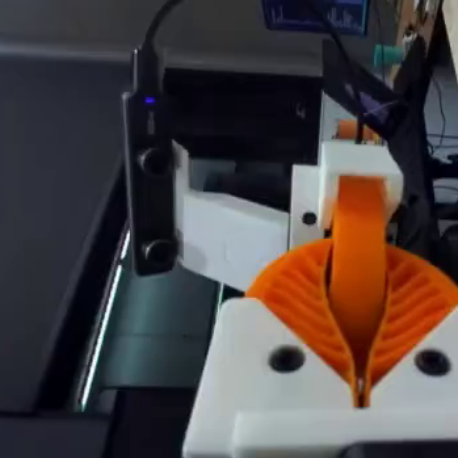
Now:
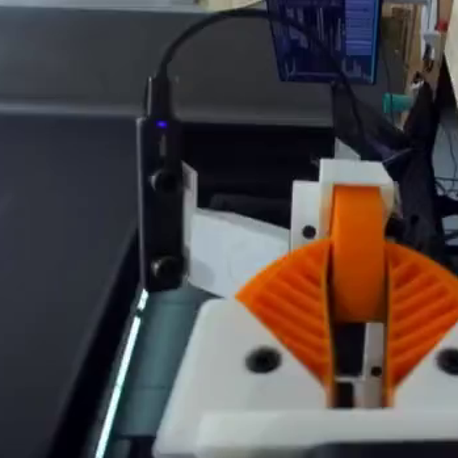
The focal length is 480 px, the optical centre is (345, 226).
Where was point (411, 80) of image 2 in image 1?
[403, 31]
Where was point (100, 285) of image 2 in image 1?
[80, 237]
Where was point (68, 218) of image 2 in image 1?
[45, 167]
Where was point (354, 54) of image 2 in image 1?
[345, 2]
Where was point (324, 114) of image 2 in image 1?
[312, 63]
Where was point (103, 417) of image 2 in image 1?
[87, 367]
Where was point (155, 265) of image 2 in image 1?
[146, 248]
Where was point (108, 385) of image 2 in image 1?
[92, 335]
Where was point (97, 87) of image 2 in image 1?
[70, 28]
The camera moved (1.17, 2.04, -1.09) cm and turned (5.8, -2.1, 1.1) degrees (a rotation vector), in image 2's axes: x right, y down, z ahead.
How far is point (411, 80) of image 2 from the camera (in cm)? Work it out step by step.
Match in image 1: (403, 31)
Lens distortion: small
Corrected for the turn = (403, 31) rotated by (-5.8, 2.1, -1.1) degrees = (415, 84)
Disparity in x = 415 - 411 = 4 px, too small to triangulate
Estimated depth: about 162.1 cm
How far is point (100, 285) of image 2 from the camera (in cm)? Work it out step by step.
Match in image 1: (80, 237)
Lens distortion: small
Corrected for the turn = (80, 237) rotated by (-5.8, 2.1, -1.1) degrees = (101, 290)
Disparity in y = 290 - 285 = 5 px, too small to triangulate
Estimated depth: about 231.1 cm
